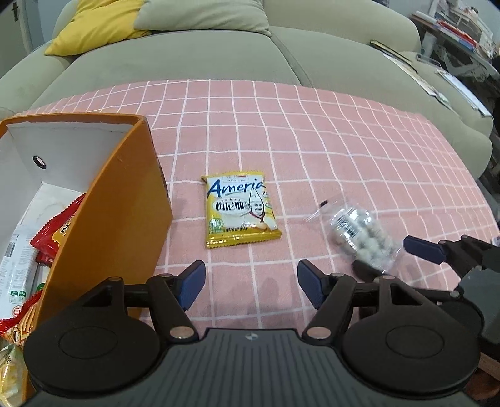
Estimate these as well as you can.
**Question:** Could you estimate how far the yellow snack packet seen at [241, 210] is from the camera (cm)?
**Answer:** About 21.8 centimetres from the camera.

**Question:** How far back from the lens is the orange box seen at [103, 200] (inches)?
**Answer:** Its depth is about 4.0 inches.

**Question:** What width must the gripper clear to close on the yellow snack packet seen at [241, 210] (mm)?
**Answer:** About 63 millimetres, judging by the image.

